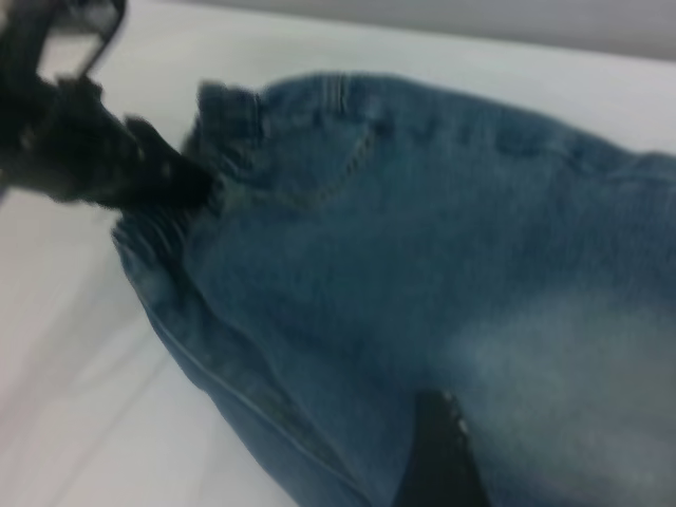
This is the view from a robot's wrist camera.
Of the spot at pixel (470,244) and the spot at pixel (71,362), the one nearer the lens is the spot at pixel (470,244).
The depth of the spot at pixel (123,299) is 16.1 inches.
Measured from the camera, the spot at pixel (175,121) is 19.6 inches away.
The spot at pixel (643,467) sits 9.4 inches from the camera.
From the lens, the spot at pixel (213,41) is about 21.1 inches away.
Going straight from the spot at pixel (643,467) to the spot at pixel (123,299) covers 12.0 inches.
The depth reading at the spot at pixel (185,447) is 12.8 inches.
